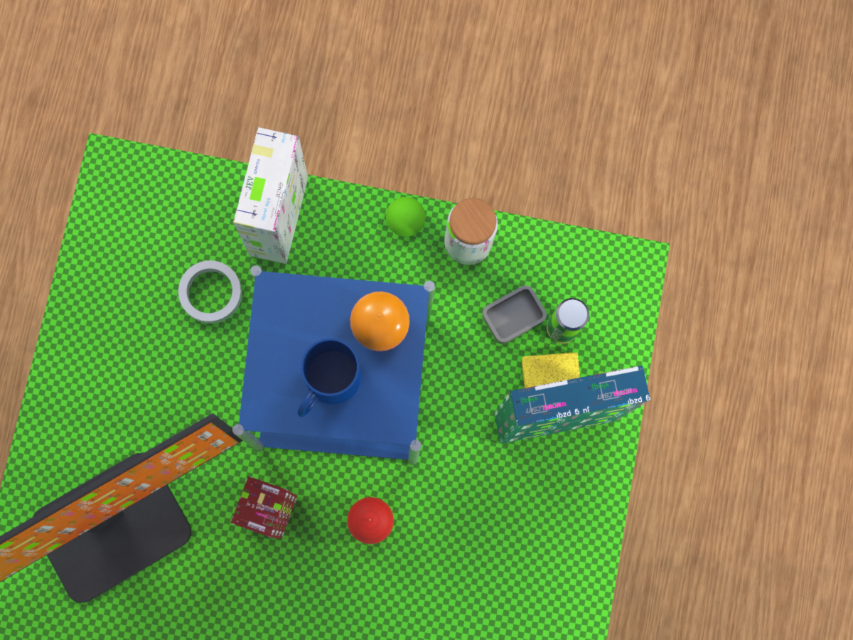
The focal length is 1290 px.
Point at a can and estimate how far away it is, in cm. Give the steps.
Location: (567, 320)
Edges: (555, 310), (580, 331)
Span in pixels = sqrt((580 - 555)^2 + (331 - 310)^2) = 33 px
Real span ≈ 5.1 cm
Depth = focal length * real span / span in pixels = 1290 * 5.1 / 33 = 199.4 cm
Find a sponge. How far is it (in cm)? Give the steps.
Location: (549, 368)
Edges: (523, 372), (578, 367)
Span in pixels = sqrt((578 - 523)^2 + (372 - 367)^2) = 55 px
Real span ≈ 9.3 cm
Depth = focal length * real span / span in pixels = 1290 * 9.3 / 55 = 218.1 cm
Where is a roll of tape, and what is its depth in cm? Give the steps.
Location: (198, 272)
Edges: (188, 269), (232, 314)
Span in pixels = sqrt((232 - 188)^2 + (314 - 269)^2) = 63 px
Real span ≈ 10.7 cm
Depth = focal length * real span / span in pixels = 1290 * 10.7 / 63 = 219.1 cm
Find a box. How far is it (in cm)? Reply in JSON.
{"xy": [271, 195], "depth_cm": 197.0}
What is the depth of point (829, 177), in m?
3.007
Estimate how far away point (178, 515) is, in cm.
208.9
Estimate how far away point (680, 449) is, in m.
2.884
